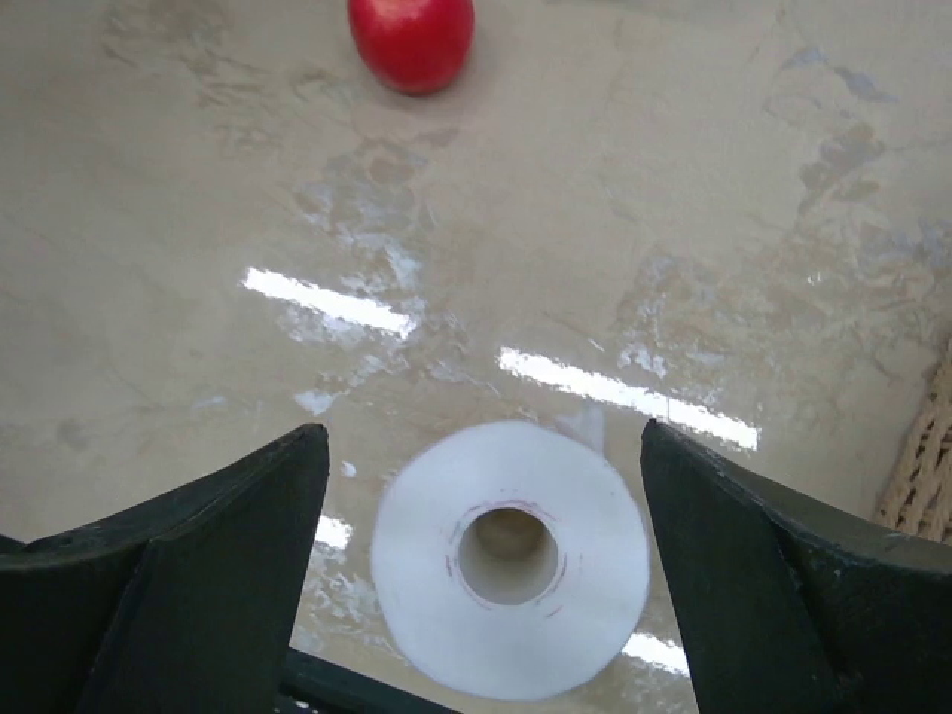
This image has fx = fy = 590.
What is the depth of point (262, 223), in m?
0.384
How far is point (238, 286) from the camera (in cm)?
37.8
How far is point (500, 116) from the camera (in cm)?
38.5
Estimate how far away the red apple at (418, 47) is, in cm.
35.9
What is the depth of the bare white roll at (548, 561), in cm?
23.2
